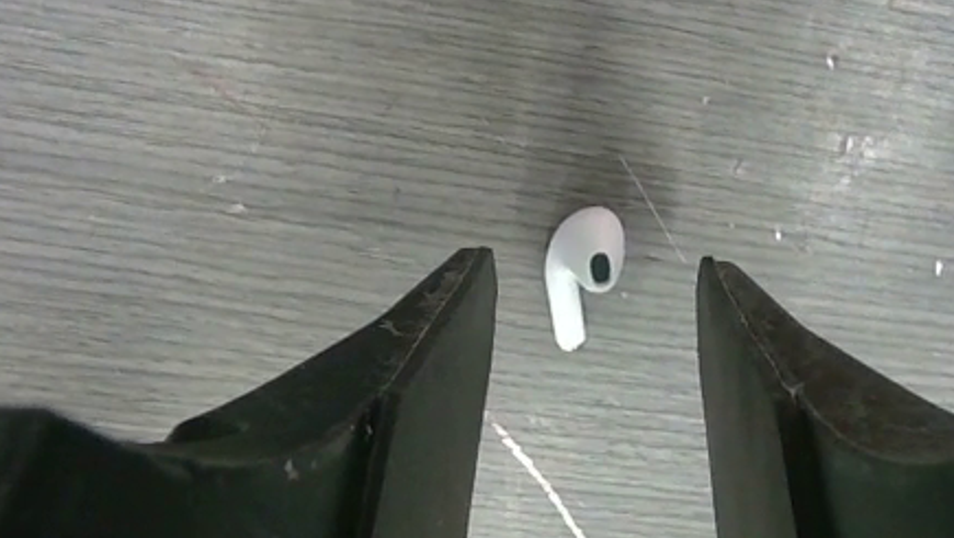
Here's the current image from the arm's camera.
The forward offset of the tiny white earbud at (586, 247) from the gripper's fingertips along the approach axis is 0.9 centimeters.
